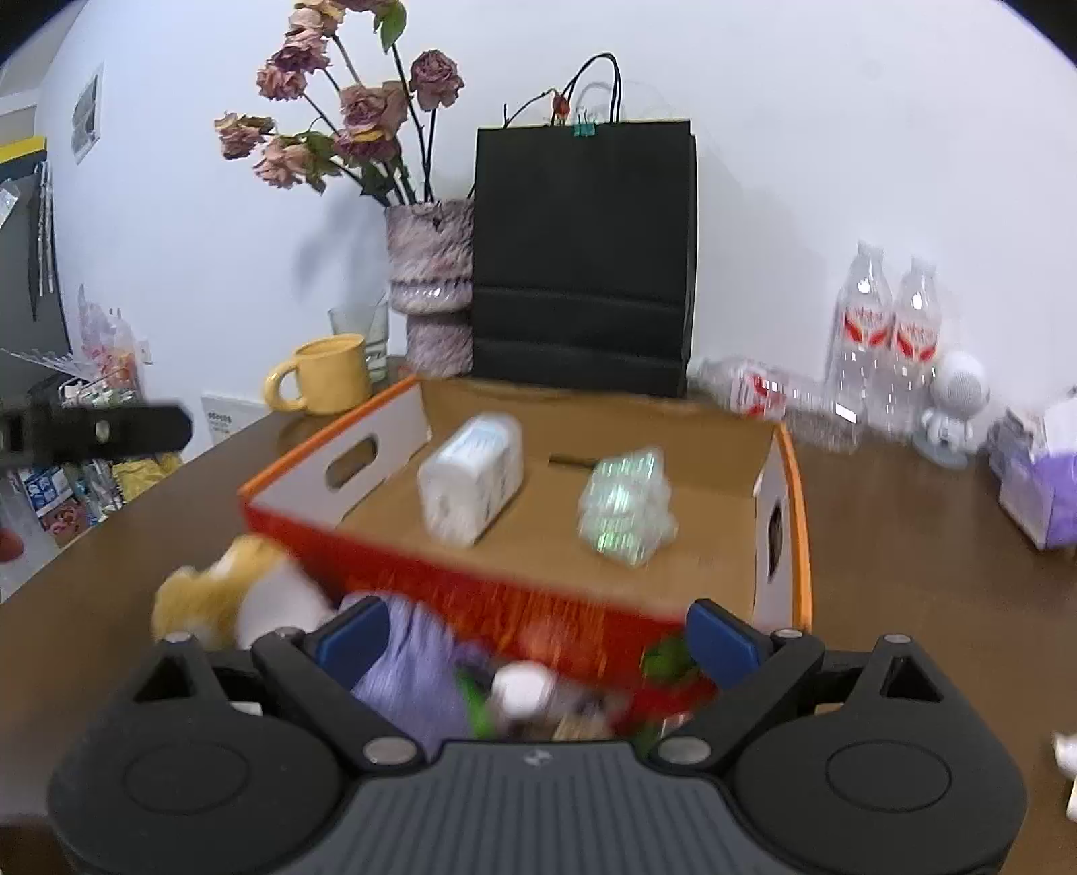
**Question:** how long is the thing, the white tissue pack located at x=472, y=485
Give it in mm. Answer in JSON.
**Answer:** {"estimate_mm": 105}

**Question:** how wide would u say the green shiny wrapped pack located at x=623, y=505 is
Give it in mm. Answer in JSON.
**Answer:** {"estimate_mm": 61}

**Question:** Is the green shiny wrapped pack located at x=623, y=505 nearer to the camera than the orange cardboard tray, or the other way round? Answer in JSON.
**Answer:** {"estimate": "orange cardboard tray"}

**Question:** Between the brown wooden bench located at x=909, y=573 and the yellow-and-white plush toy, which is further from where the shot was taken? Answer in JSON.
**Answer:** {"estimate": "brown wooden bench"}

**Question:** Report the depth value at the white tissue pack located at x=472, y=485. Give it in mm. Answer in JSON.
**Answer:** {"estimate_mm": 324}

